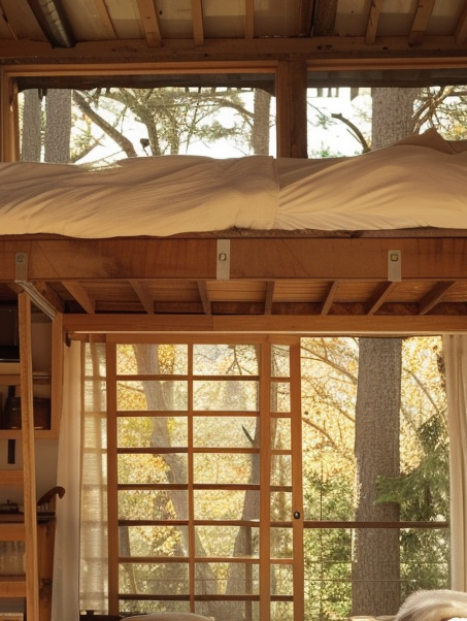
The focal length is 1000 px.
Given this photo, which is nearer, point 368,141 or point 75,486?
point 75,486

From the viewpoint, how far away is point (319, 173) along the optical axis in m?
3.85

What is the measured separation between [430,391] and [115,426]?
16.1 feet

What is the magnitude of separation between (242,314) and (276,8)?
5.16ft

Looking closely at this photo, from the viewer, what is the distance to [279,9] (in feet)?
17.4

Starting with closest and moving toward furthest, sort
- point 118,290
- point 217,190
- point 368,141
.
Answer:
point 217,190 < point 118,290 < point 368,141

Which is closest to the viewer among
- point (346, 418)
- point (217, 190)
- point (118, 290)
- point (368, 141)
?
point (217, 190)

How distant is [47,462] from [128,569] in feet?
2.67

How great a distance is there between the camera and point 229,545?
5.61 metres

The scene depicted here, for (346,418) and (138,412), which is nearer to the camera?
(138,412)

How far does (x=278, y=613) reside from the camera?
560 cm

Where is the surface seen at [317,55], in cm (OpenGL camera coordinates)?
(44, 135, -553)

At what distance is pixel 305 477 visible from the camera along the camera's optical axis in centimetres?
937

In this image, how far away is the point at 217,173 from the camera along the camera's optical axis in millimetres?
3889

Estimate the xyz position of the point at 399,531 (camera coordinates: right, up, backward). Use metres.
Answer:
(1.40, -1.86, -8.31)

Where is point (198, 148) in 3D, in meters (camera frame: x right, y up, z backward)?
(-0.26, 1.16, -7.34)

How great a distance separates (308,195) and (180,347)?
2.17 m

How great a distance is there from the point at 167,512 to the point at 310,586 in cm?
341

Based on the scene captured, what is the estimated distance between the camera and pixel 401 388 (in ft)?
30.8

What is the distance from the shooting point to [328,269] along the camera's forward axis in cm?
395

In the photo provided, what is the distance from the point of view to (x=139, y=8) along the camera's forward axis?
5.15 m

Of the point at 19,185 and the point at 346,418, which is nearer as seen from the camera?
the point at 19,185

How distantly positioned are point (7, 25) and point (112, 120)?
5.11 feet
